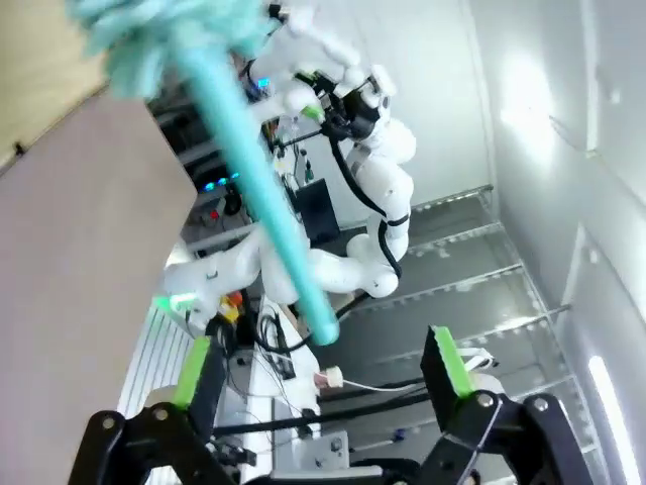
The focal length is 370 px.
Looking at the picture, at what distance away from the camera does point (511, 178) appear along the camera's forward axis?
3251 mm

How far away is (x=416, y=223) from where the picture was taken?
13.174 ft

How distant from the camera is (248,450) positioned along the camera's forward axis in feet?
2.99

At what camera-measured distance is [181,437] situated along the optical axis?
0.286 feet

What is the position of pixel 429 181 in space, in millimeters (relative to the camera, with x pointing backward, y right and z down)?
(-3960, 1182, -750)

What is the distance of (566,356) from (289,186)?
2.50 meters

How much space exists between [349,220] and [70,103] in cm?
384.4

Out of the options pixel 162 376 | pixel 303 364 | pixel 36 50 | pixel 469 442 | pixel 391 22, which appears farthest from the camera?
pixel 391 22

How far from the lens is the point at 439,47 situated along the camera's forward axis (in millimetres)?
2911

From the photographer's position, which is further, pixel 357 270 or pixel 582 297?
pixel 582 297

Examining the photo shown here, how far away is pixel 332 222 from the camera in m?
2.47

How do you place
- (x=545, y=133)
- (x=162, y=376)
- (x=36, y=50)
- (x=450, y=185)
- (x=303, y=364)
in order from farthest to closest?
(x=450, y=185) → (x=545, y=133) → (x=303, y=364) → (x=162, y=376) → (x=36, y=50)

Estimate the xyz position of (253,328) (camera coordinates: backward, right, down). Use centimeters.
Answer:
(-120.5, -23.7, 27.2)

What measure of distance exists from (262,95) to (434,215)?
247.8 cm

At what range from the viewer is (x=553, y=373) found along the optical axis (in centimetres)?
236.2

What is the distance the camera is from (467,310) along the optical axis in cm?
304.6

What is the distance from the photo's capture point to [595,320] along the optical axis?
2131mm

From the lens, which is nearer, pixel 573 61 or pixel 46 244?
pixel 46 244

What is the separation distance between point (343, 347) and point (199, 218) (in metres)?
1.68

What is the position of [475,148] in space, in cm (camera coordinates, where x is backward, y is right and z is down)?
(-363.2, 163.7, -108.0)

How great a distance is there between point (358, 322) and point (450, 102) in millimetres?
2325

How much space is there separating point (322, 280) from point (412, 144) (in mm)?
429

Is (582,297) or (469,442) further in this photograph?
(582,297)
